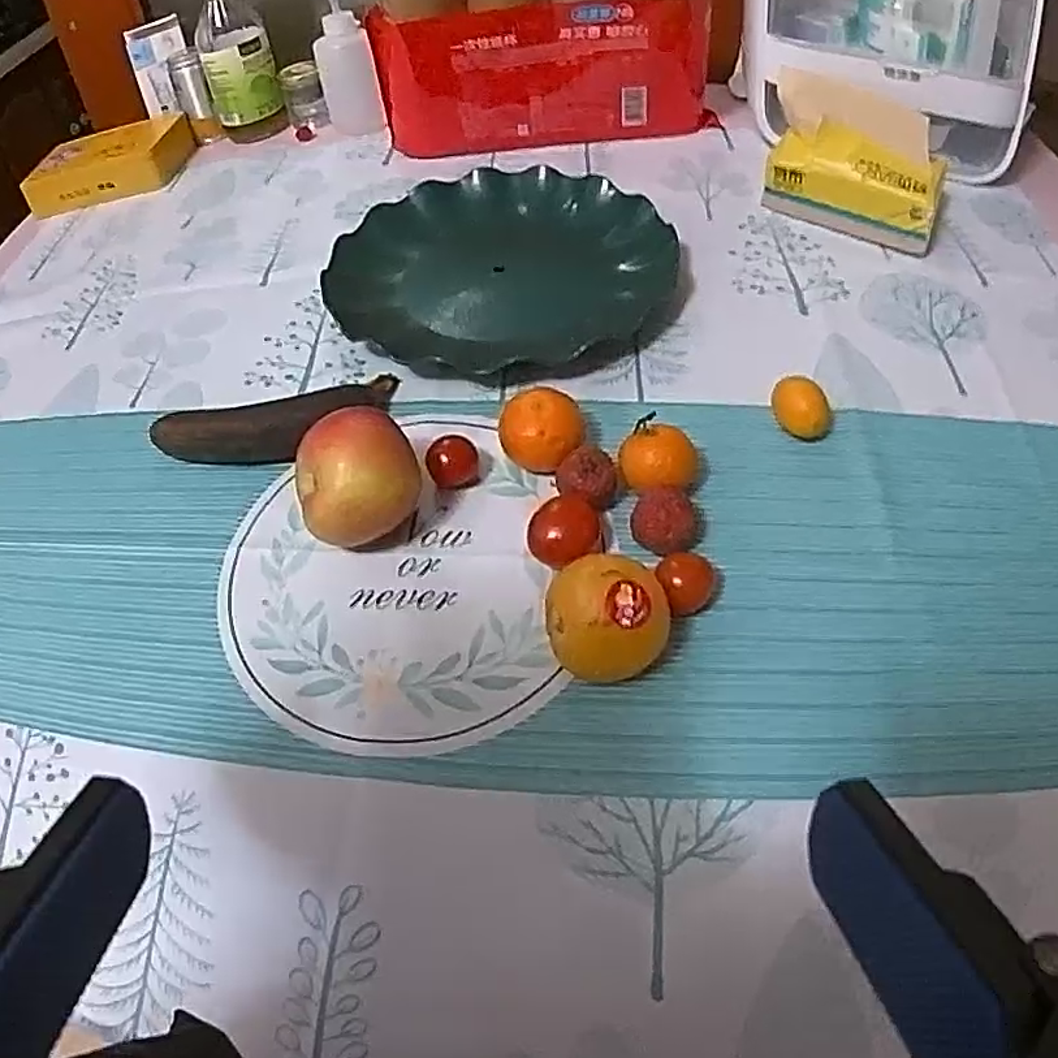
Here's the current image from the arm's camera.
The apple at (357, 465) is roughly 2.4 in across.
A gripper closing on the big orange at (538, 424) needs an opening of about 1.8 in.
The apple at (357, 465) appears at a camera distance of 14.4 in.
